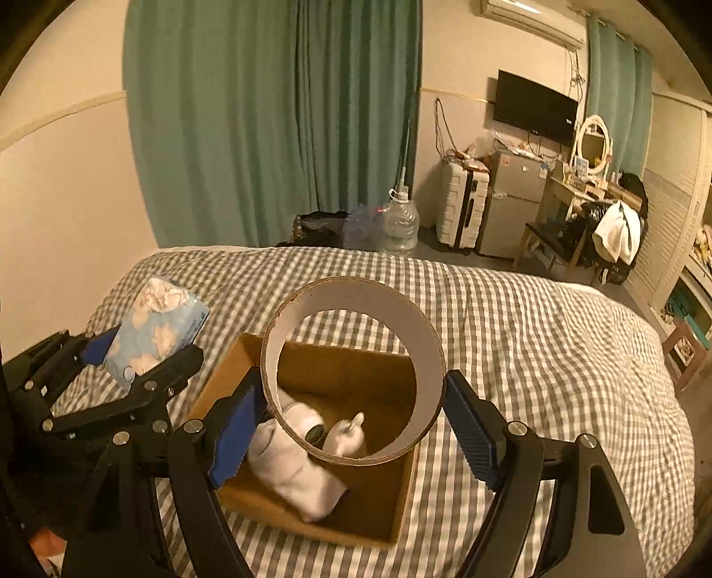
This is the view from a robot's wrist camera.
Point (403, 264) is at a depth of 0.55 m.
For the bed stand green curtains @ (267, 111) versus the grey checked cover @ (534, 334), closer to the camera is the grey checked cover.
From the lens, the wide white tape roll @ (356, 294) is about 0.14 m away.
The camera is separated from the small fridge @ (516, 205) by 1.59 m.
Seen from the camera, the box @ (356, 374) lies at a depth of 0.30 m.
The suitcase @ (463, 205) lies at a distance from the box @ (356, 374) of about 1.72 m.
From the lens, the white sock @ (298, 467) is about 0.23 m away.
